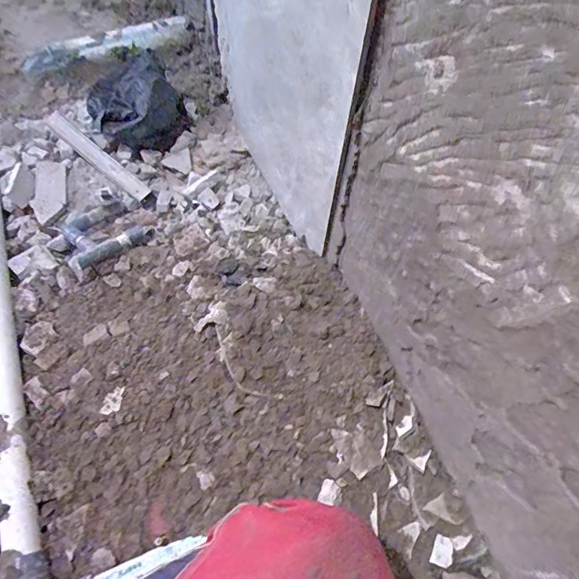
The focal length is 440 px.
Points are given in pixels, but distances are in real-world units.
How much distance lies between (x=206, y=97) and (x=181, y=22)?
24.7cm

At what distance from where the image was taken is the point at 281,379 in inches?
27.64

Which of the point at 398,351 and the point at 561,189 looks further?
the point at 398,351

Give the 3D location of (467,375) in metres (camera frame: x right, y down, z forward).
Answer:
(0.209, 0.101, 0.515)

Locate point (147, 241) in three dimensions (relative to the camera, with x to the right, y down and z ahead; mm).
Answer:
(-292, -98, 904)

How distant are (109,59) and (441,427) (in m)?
1.18

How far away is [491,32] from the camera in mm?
337

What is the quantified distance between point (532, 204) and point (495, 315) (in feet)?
0.40

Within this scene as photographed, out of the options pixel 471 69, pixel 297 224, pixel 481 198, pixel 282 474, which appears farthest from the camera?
pixel 297 224

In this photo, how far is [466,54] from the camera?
0.37 m

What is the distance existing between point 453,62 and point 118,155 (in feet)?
2.79

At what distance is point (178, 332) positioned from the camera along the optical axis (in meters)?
0.78

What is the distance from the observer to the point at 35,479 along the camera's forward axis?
66.7cm

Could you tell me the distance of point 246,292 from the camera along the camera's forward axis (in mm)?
758

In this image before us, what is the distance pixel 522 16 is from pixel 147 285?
2.347ft

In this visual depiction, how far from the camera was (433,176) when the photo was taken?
462 mm

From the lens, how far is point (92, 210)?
0.93 m

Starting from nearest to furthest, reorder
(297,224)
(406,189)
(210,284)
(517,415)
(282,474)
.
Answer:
(517,415), (406,189), (282,474), (210,284), (297,224)

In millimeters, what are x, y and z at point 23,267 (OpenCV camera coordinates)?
(-524, -43, 868)

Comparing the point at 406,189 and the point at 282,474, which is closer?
the point at 406,189

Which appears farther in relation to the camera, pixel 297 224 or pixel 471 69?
pixel 297 224

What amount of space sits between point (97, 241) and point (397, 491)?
0.71 meters

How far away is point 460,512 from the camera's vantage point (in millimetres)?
637
